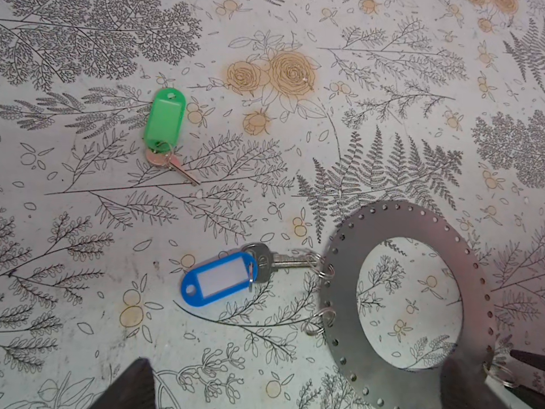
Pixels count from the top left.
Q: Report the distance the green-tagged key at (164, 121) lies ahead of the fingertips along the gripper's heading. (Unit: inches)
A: 7.6 in
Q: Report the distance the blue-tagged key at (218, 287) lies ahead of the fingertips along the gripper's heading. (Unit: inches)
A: 4.8 in
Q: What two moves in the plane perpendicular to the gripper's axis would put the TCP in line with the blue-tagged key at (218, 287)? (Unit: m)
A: Left: 0.050 m / down: 0.087 m
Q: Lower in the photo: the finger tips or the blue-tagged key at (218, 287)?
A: The finger tips
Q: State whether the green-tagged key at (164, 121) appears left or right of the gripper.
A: Left
